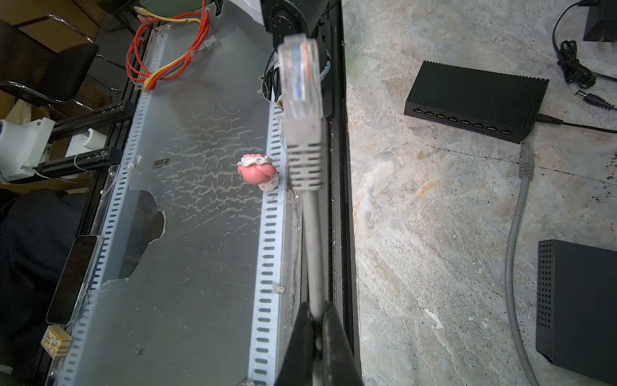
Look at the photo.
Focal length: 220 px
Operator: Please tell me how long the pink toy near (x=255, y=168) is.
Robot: 6.2 cm
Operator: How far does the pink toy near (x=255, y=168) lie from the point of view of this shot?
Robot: 29.8 cm
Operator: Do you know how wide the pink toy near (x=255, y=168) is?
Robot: 4.4 cm
